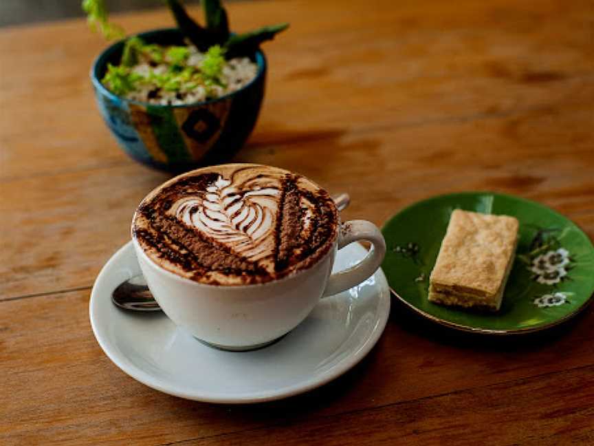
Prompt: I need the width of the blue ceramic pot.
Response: 9.6 cm

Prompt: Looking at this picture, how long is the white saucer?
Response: 13.7 cm

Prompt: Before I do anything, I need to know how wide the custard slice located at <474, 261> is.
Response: 3.9 cm

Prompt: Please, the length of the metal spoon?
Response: 13.2 cm

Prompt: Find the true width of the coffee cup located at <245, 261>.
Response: 8.7 cm

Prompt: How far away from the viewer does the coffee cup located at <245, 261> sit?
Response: 50.1 cm

